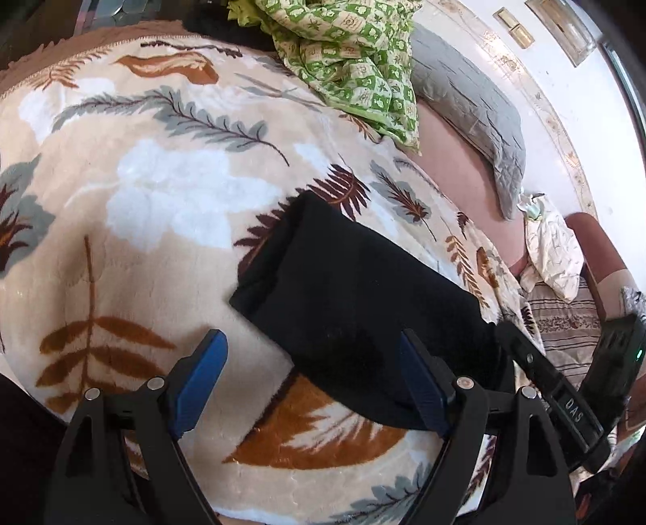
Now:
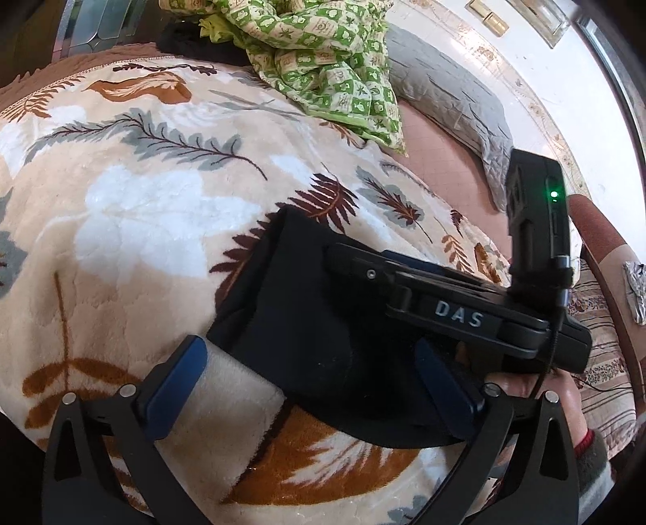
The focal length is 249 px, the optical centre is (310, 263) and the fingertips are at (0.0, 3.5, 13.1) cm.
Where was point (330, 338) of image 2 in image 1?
[337, 315]
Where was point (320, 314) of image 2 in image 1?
[330, 293]
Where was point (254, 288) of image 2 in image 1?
[274, 263]
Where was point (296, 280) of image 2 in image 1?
[312, 259]
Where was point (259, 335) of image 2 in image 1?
[277, 305]
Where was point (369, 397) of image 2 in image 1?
[366, 372]
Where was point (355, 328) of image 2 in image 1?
[359, 308]
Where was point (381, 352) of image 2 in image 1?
[380, 333]
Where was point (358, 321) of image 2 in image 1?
[363, 302]
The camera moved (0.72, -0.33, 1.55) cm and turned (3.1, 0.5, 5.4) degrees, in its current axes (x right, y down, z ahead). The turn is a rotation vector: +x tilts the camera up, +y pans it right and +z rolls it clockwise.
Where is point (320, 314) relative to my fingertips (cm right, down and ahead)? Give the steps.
Same point in image 1: (330, 293)
Lens distortion: small
Corrected for the turn = (330, 293) rotated by (-3.1, -0.5, -5.4) degrees = (331, 305)
Disparity in x = 331 − 320 = 11 px
Pixels from centre = 331 − 310 = 21 px
Depth = (focal length × move right − pixels from centre × move ahead) ÷ disparity = (249 × 0.72 − 21 × 1.55) ÷ 11 = (179.28 − 32.55) ÷ 11 = 146.73 ÷ 11 = 13.3 cm
Right of the camera = (x − centre x) × depth ÷ focal length = (320 − 310) × 13.3 ÷ 249 = 0.5 cm
Down from the camera = (y − centre y) × depth ÷ focal length = (314 − 263) × 13.3 ÷ 249 = 2.7 cm
Offset = (right, down, depth) − fingertips = (0.5, 2.7, 13.3) − (0.0, 3.5, 13.1) = (0.5, -0.8, 0.2) cm
Would closing now pinch that exact spot? yes
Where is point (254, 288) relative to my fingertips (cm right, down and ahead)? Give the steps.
Same point in image 1: (274, 263)
Lens distortion: small
Corrected for the turn = (274, 263) rotated by (-3.1, -0.5, -5.4) degrees = (273, 280)
Disparity in x = 273 − 254 = 19 px
Pixels from centre = 273 − 310 = -37 px
Depth = (focal length × move right − pixels from centre × move ahead) ÷ disparity = (249 × 0.72 − (-37) × 1.55) ÷ 19 = (179.28 − (-57.35)) ÷ 19 = 236.63 ÷ 19 = 12.5 cm
Right of the camera = (x − centre x) × depth ÷ focal length = (254 − 310) × 12.5 ÷ 249 = -2.8 cm
Down from the camera = (y − centre y) × depth ÷ focal length = (288 − 263) × 12.5 ÷ 249 = 1.3 cm
Offset = (right, down, depth) − fingertips = (-2.8, 1.3, 12.5) − (0.0, 3.5, 13.1) = (-2.8, -2.2, -0.6) cm
Would closing now pinch that exact spot? no
